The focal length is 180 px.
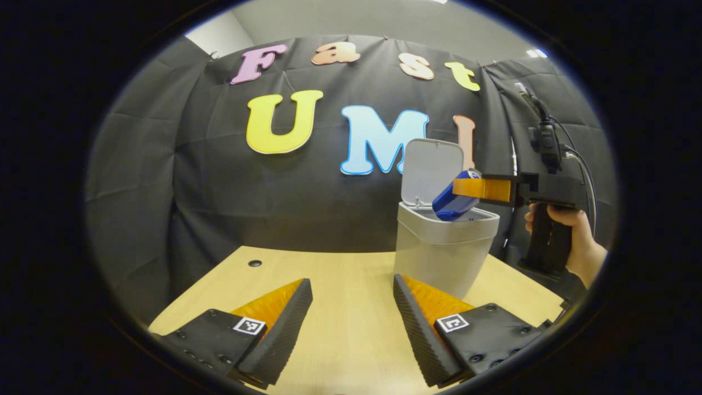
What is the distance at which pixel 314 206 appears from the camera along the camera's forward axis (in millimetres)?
721

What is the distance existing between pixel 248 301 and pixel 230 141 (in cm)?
70.9

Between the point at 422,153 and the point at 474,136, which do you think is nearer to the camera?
the point at 422,153

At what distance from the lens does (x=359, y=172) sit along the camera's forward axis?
2.288 feet

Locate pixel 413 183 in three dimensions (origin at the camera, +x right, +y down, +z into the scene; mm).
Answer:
(178, -47, 485)

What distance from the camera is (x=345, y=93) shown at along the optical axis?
64.8 centimetres

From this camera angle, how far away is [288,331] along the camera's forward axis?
0.235ft

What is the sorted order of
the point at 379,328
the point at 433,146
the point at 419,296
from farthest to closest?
the point at 433,146, the point at 379,328, the point at 419,296

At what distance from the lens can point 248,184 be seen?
0.670 metres

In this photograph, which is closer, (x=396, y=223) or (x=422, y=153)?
(x=422, y=153)

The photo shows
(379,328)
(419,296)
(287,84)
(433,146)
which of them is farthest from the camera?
(287,84)

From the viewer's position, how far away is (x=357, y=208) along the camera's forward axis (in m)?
0.739

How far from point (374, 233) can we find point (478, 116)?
0.951 m

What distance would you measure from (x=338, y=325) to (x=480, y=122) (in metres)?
1.202

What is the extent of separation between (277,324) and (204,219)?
36.04 inches

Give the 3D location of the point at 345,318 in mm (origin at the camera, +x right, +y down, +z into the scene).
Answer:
(-11, 340, 347)

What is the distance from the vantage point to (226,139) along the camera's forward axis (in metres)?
0.618

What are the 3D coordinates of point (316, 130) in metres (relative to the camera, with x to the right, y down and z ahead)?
(-0.139, -0.307, 0.666)

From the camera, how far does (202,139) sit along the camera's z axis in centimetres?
59.3

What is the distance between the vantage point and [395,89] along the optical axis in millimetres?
662

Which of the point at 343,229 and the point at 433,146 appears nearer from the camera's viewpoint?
the point at 433,146

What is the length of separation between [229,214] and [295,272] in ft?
1.435

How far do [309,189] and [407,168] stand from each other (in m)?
0.403
